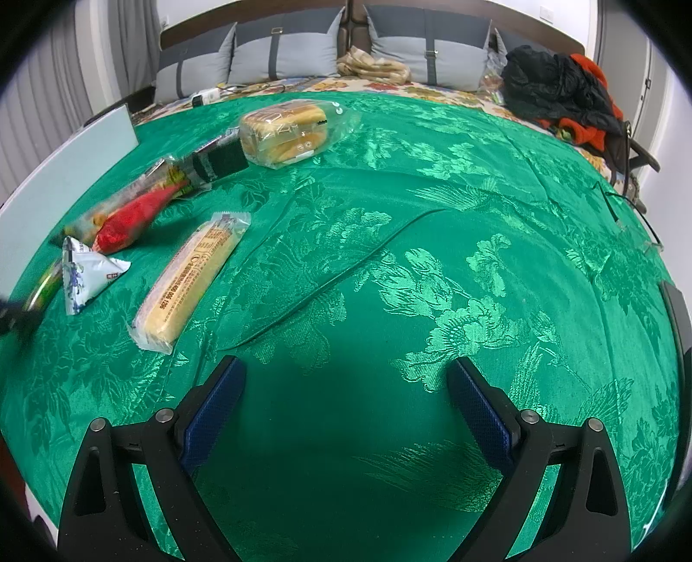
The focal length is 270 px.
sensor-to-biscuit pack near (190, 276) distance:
129mm.
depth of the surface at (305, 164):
225mm.
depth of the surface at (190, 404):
72mm.
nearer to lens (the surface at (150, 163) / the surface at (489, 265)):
The surface at (489, 265).
